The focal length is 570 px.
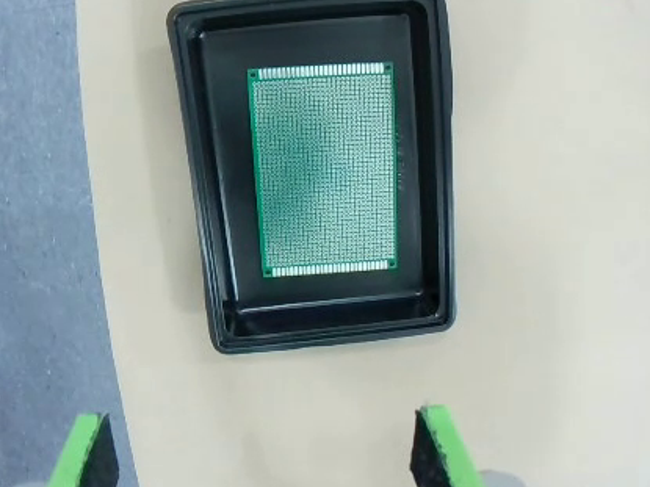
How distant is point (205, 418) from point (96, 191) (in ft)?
0.548

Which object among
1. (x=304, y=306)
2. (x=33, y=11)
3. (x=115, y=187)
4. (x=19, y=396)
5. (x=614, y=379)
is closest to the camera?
(x=115, y=187)

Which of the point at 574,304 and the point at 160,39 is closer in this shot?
the point at 160,39

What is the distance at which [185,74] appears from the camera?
0.864ft

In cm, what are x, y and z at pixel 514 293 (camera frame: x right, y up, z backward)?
(12.3, -3.2, -35.1)

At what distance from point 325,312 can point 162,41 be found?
180 millimetres

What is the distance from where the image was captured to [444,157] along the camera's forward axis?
0.946 feet

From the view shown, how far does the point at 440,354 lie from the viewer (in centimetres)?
36.0

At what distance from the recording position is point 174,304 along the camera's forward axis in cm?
33.3

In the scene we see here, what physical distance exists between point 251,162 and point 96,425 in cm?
20.3

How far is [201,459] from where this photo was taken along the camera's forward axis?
14.62 inches

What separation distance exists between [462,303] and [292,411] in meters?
0.132

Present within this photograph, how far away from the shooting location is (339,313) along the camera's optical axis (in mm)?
327

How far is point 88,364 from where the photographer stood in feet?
4.240

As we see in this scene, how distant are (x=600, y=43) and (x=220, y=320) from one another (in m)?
0.283

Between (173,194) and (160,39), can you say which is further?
(173,194)

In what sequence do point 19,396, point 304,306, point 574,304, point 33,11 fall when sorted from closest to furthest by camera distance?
point 304,306, point 574,304, point 33,11, point 19,396

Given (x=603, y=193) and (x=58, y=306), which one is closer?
(x=603, y=193)

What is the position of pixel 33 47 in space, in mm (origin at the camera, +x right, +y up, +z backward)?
(-622, 431, -1056)

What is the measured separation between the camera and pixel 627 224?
34.4 cm

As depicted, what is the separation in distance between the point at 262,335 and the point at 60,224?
1.038 metres

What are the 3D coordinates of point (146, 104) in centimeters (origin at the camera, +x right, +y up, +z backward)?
(-9.8, 7.8, -29.5)

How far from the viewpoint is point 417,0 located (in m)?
0.264
